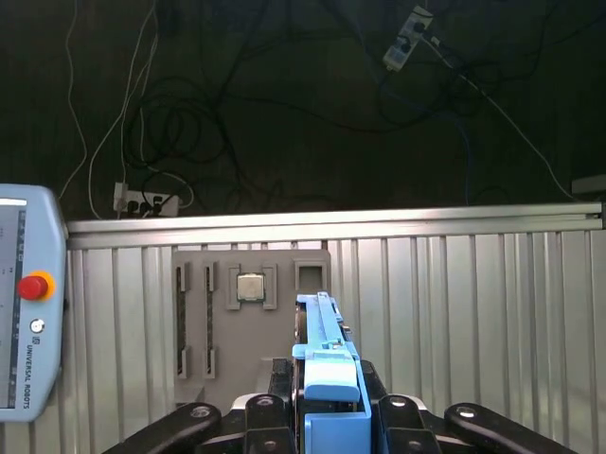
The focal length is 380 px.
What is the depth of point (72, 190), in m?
1.316
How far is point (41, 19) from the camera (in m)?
1.312
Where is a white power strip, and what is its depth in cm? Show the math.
Location: (125, 199)
Endpoints: (113, 196), (178, 207)
Apparent size = √((178 − 113)² + (207 − 196)²) = 66 px
True size ≈ 22.5 cm
Distance = focal length × true size ÷ apparent size = 380 × 22.5 ÷ 66 = 129.5 cm
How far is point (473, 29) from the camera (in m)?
1.324
